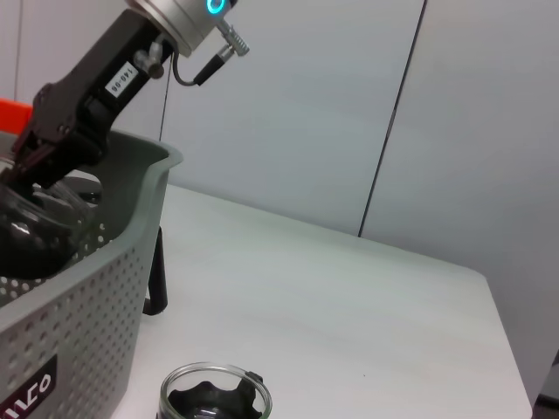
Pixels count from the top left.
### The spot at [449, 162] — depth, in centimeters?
86.5 centimeters

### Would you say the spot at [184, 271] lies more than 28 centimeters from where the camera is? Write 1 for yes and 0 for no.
1

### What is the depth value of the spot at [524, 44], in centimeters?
80.2 centimeters

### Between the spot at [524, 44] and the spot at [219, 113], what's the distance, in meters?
0.489 meters

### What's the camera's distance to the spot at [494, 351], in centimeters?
61.9 centimeters

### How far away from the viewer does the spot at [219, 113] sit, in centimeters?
91.9 centimeters

